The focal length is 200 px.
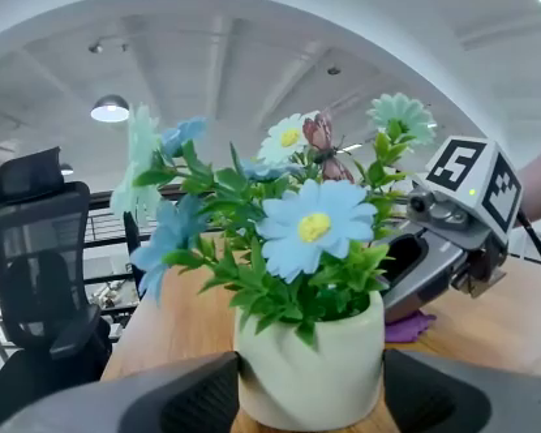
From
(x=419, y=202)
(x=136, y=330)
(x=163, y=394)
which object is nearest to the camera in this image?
(x=163, y=394)

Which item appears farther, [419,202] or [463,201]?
[419,202]

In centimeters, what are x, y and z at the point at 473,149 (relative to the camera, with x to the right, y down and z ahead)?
(16.8, -6.8, 11.4)

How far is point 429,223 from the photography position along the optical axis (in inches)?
6.15

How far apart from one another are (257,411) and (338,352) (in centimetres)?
6.4

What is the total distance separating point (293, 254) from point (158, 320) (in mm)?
258

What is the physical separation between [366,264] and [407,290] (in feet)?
0.359

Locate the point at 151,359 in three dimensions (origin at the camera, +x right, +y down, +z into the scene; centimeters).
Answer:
(-12.4, 13.3, 15.3)

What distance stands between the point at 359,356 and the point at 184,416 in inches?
2.78

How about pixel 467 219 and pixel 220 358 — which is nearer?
pixel 220 358

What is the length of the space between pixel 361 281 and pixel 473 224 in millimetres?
144

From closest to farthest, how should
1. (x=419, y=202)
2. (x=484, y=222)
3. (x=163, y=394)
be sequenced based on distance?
(x=163, y=394) < (x=484, y=222) < (x=419, y=202)

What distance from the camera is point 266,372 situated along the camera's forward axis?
0.237 feet

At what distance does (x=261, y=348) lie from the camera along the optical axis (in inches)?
2.89

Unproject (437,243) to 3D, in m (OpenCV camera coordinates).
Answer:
(0.149, 0.019, 0.137)

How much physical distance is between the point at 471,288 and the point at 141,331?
38.8 cm

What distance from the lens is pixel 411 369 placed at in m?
0.047

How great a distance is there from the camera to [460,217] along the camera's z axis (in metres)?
0.122

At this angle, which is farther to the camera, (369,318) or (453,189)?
(453,189)

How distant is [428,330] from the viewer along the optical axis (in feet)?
0.501

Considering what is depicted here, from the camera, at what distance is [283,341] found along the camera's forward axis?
0.227ft

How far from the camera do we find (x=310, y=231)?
0.057 meters

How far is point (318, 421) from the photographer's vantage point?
6.5cm
